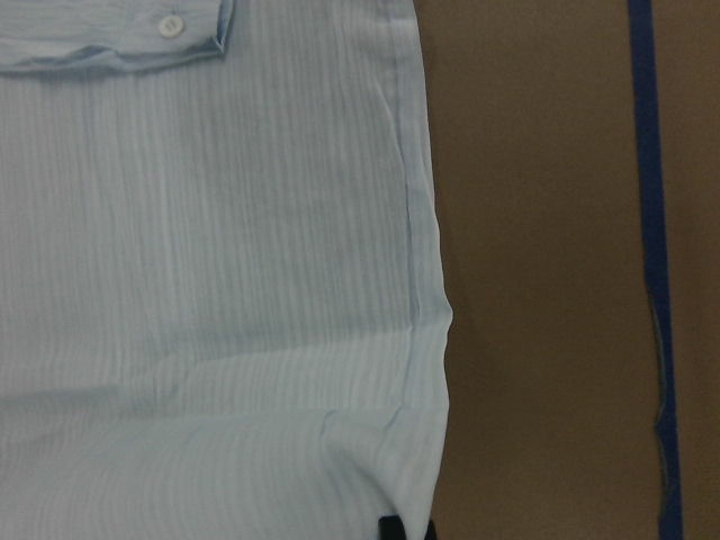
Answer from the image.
### Range to the cuff button @ (171, 24)?
10.2 inches.

### How much distance separates the camera from the point at (254, 327)?
9.9 inches.

### closer one? the point at (18, 275) / the point at (564, 104)
The point at (564, 104).

### Quick one: depth of the point at (353, 393)?
9.6 inches.

